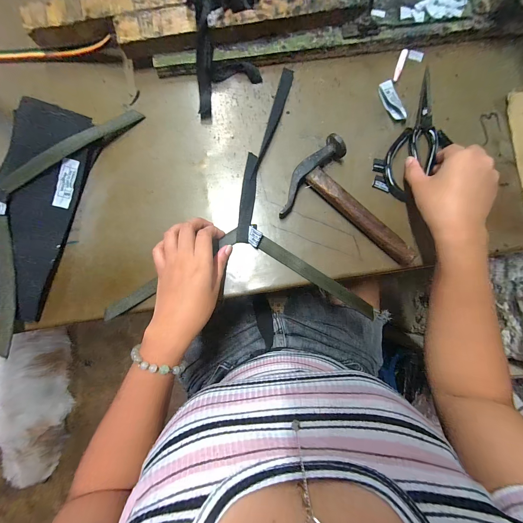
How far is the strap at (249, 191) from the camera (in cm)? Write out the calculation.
Edges: (104, 313), (373, 313)
Actual span: about 36.1 cm
Span in pixels = 373 - 104 = 269 px
Focal length: about 240 px
Depth = focal length * actual span / span in pixels = 240 * 36.1 / 269 = 32.2 cm
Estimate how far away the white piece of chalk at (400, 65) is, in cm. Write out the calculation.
Edges: (406, 48), (393, 82)
Actual span: about 5.0 cm
Span in pixels = sqrt((406 - 393)^2 + (82 - 48)^2) = 36 px
Depth = focal length * actual span / span in pixels = 240 * 5.0 / 36 = 33.3 cm
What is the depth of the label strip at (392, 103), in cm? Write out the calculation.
Edges: (382, 82), (400, 121)
Actual span: about 5.9 cm
Span in pixels = sqrt((400 - 382)^2 + (121 - 82)^2) = 43 px
Depth = focal length * actual span / span in pixels = 240 * 5.9 / 43 = 32.9 cm
